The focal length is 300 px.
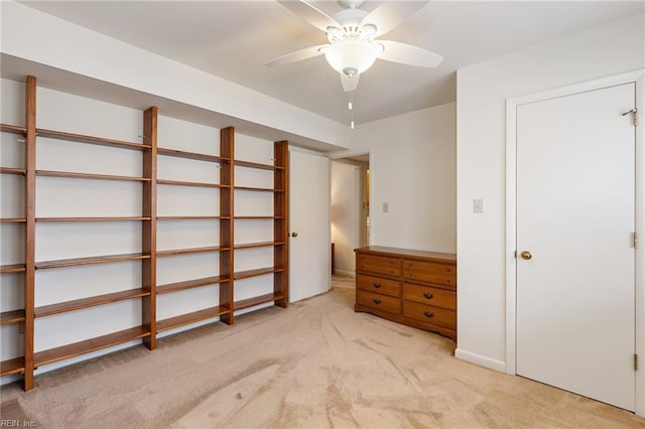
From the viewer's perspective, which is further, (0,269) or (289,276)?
(289,276)

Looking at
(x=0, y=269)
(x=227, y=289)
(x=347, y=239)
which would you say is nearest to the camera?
(x=0, y=269)

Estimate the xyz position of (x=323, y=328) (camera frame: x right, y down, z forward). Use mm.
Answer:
(5, 1219, 3148)

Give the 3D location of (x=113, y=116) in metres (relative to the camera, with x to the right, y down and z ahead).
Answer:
(-1.84, -0.86, 2.60)

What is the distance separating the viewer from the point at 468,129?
2.54 metres

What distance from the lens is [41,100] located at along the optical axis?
7.36ft

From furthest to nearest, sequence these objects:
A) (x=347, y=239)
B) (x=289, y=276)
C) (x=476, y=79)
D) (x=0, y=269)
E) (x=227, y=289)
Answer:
(x=347, y=239), (x=289, y=276), (x=227, y=289), (x=476, y=79), (x=0, y=269)

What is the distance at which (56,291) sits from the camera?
2.33m

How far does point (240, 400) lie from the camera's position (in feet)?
6.40

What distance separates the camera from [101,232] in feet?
8.41

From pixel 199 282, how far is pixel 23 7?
2.38m

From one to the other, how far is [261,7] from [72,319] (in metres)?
2.76

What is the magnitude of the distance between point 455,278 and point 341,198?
3246mm

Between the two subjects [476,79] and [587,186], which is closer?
[587,186]

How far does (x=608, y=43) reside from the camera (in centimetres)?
195

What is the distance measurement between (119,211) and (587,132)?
12.2ft

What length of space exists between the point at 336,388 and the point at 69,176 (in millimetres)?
2581

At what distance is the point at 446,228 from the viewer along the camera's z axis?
3.47 metres

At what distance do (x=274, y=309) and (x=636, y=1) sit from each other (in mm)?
4045

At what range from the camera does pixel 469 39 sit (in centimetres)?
213

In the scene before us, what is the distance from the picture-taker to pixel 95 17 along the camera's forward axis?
193 centimetres

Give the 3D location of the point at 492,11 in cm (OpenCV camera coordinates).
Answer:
(105, -126, 183)

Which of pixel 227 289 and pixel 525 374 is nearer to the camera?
pixel 525 374
